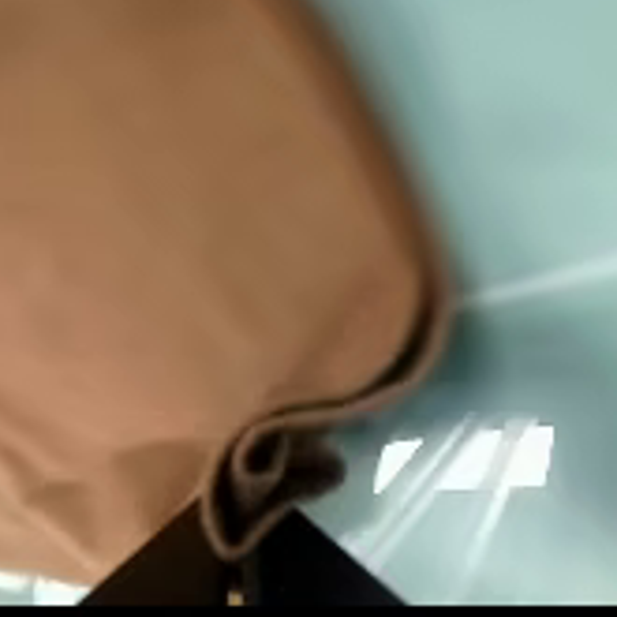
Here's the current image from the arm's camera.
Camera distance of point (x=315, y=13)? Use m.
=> 0.138
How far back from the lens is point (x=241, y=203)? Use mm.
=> 164
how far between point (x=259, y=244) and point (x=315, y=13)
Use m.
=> 0.046
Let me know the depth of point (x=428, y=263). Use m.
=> 0.152
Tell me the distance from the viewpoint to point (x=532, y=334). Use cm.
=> 14.8
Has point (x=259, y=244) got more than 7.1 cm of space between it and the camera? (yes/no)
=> yes
